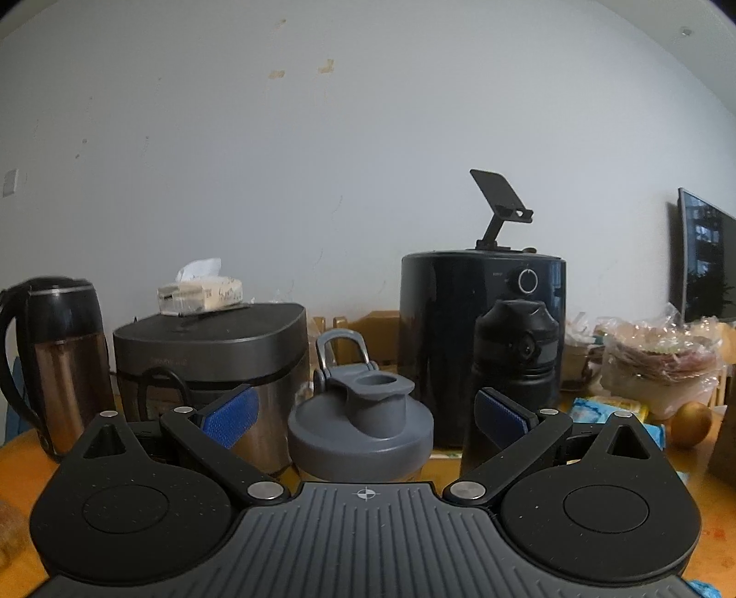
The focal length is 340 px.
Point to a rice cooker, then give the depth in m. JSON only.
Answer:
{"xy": [212, 353], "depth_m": 0.319}

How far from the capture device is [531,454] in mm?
73

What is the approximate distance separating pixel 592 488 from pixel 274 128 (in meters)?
0.931

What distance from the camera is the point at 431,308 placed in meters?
0.488

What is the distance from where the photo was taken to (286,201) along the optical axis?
0.810 meters

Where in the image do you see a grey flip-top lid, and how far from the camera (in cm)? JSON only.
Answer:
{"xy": [361, 428], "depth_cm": 18.1}

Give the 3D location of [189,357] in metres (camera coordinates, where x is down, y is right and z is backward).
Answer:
(0.048, -0.179, -0.314)

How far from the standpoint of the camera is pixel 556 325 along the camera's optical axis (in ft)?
0.810

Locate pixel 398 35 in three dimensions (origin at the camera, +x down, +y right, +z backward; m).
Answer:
(-0.812, 0.096, -0.772)

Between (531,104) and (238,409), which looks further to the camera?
(531,104)

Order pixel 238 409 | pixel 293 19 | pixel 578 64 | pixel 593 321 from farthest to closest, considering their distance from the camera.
pixel 578 64, pixel 293 19, pixel 593 321, pixel 238 409

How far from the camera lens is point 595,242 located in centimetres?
93.0

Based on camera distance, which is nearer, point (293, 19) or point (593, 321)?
point (593, 321)

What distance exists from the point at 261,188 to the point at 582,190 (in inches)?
38.17

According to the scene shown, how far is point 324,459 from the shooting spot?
0.585ft

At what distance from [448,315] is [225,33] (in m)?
1.020

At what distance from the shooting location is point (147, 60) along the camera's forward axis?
0.684 meters

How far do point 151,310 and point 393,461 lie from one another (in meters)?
0.866

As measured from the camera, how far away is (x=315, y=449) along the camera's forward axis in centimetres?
17.9

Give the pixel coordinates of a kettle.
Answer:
(50,359)
